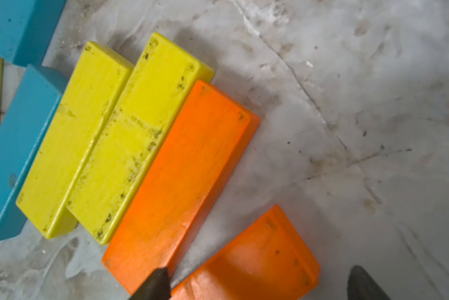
The distance from the fingertips to the yellow block at pixel [165, 74] is 8.5 cm.
The gap from the gripper tips to the orange block at pixel [260, 273] is around 0.5 cm.
